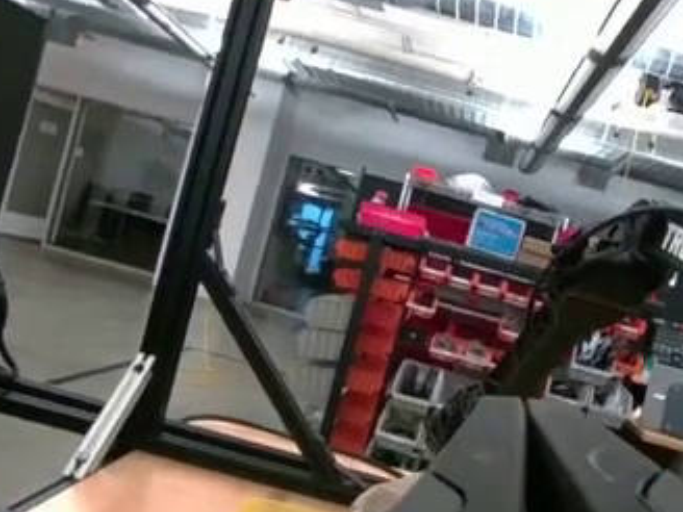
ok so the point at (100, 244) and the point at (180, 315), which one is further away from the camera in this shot the point at (100, 244)
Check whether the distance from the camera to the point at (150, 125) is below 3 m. no
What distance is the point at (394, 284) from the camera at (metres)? 2.32 m
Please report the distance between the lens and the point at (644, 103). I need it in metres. 3.66 m
